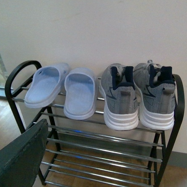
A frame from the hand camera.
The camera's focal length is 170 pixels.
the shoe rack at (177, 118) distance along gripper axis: 19 cm.
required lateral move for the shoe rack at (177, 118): Right.
